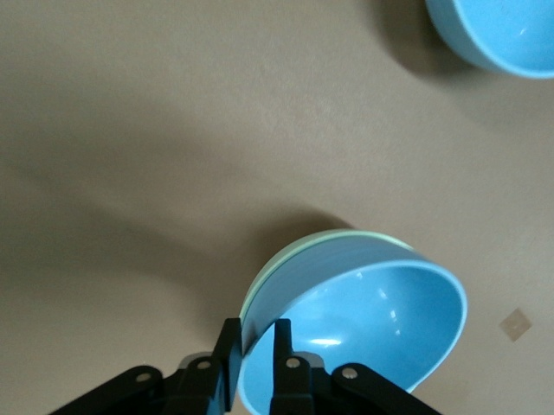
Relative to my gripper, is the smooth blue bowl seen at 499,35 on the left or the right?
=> right
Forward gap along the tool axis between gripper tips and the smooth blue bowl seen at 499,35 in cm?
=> 6.1
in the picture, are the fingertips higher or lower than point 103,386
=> higher
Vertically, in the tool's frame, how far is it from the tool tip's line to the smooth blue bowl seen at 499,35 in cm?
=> 16.9 up
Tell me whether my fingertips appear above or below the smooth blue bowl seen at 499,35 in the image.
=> below
